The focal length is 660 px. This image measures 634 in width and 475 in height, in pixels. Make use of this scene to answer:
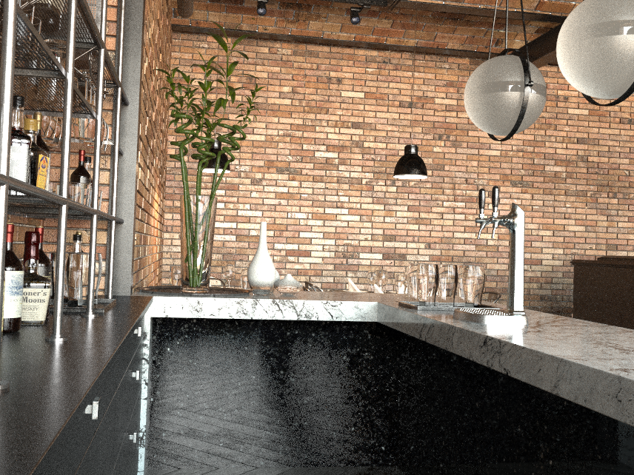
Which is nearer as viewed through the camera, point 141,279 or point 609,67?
point 609,67

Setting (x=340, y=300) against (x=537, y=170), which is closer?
(x=340, y=300)

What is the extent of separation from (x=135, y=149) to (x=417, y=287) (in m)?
1.50

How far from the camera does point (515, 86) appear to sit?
8.79 feet

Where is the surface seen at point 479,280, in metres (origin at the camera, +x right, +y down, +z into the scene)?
(0.76, 0.20, 3.10)

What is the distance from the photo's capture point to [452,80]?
7901 mm

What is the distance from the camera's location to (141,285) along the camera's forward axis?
3984 millimetres

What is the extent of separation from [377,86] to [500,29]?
4.85ft

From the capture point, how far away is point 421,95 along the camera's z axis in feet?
25.7

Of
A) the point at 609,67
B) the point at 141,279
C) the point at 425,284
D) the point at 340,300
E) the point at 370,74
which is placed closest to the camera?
the point at 609,67

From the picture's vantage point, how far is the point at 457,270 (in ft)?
10.4

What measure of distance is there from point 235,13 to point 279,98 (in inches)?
42.4

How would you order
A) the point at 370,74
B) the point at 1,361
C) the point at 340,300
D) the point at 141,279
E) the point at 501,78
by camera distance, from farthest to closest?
1. the point at 370,74
2. the point at 141,279
3. the point at 340,300
4. the point at 501,78
5. the point at 1,361

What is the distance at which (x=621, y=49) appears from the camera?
1.98 m

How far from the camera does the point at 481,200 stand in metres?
2.68

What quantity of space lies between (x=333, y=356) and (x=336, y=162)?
4373mm

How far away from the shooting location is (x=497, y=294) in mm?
5511

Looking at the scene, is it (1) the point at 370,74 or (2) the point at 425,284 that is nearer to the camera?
(2) the point at 425,284

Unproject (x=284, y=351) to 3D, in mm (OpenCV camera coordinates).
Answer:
(-175, 600, 3471)

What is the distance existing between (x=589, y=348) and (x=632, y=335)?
0.48 metres

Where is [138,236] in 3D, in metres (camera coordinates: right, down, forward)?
(-0.98, -0.01, 3.55)

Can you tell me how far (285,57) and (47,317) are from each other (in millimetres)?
5882

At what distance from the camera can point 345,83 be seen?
765 cm
